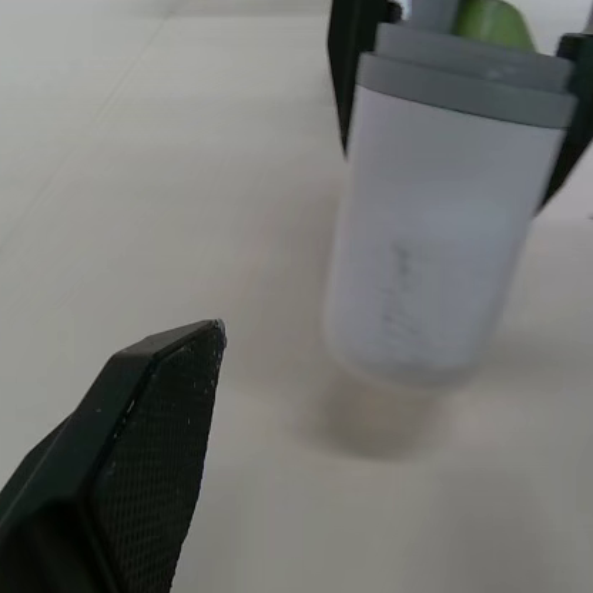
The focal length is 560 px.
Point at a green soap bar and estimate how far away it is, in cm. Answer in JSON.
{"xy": [491, 22], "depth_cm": 12.2}
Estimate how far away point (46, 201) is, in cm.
22.7
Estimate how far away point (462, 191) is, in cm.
11.4
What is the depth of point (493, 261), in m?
0.12
